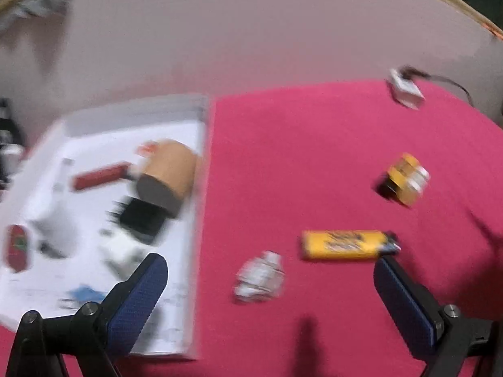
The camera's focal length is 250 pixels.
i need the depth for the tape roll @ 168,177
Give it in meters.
about 0.186 m
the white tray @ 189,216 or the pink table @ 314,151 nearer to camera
the white tray
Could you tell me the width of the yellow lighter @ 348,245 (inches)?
about 1.0 in
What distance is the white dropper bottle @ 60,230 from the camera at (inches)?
about 5.9 in
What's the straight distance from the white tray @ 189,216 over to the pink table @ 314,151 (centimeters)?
about 15.9 cm
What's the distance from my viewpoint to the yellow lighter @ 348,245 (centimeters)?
about 18.4 cm
